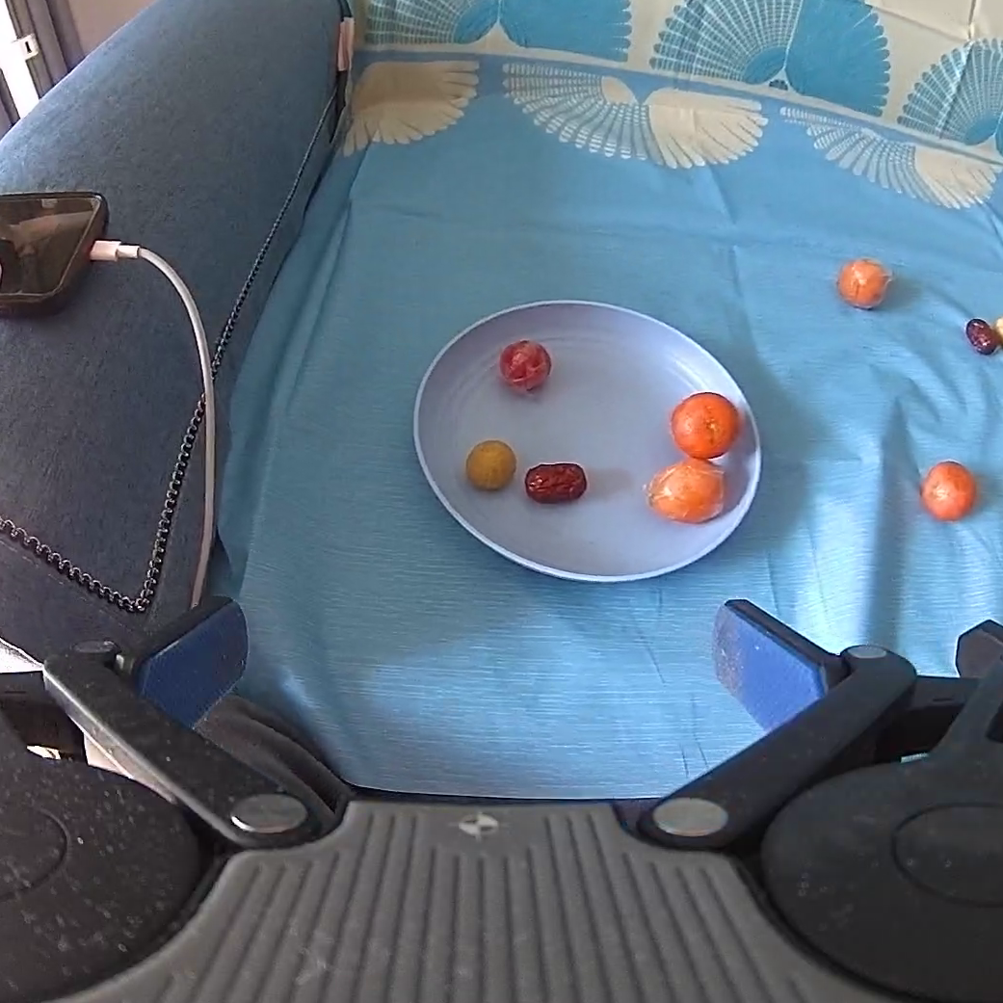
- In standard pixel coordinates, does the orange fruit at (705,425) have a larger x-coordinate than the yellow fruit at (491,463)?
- yes
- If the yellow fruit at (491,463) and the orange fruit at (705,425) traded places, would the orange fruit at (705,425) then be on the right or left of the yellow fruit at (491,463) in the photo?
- left
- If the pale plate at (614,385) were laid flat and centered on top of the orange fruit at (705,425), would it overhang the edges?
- yes
